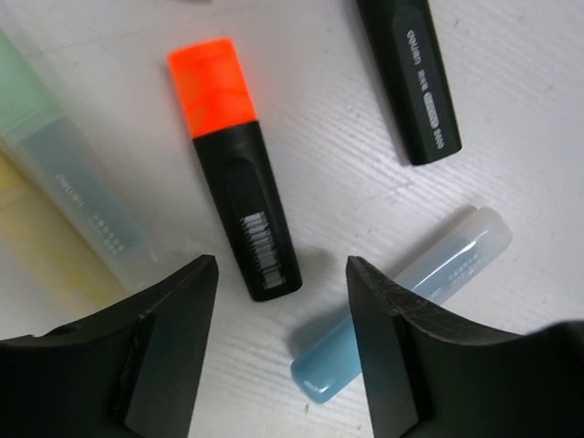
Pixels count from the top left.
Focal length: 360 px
Query: Tell me if the tool tip is pointed at the light blue highlighter at (461, 255) with no more than 1 in of miss. Return a boolean.
Result: false
Query: Looking at the image, is the orange-capped highlighter at (207, 75) situated on the gripper's left or right? Use a full sentence.
Result: To reach the orange-capped highlighter at (207, 75), the hand has to go left.
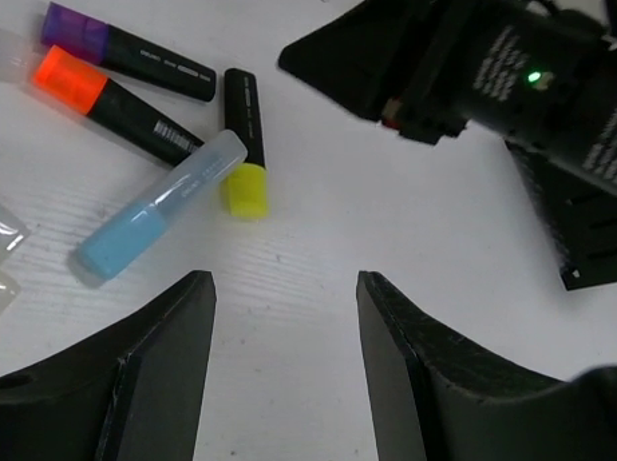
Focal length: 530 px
Query: Looking at the image, is the purple marker at (101, 43) situated on the gripper's left or right? Use a full sentence.
Result: To reach the purple marker at (101, 43), the hand has to go left.
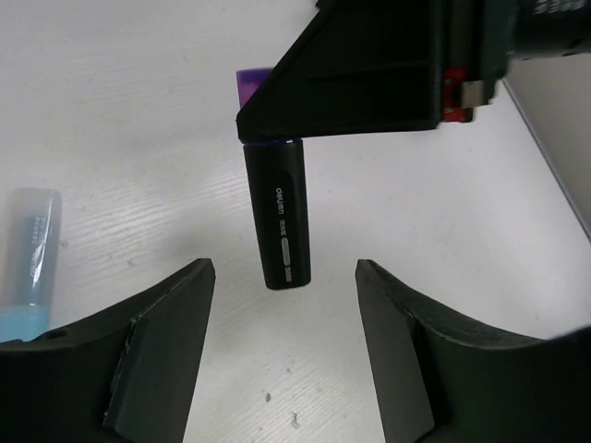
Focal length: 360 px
Query: Looking at the image, is the purple cap at (249, 78) situated on the gripper's left or right? Use a full sentence.
Result: To reach the purple cap at (249, 78), the hand has to go left.
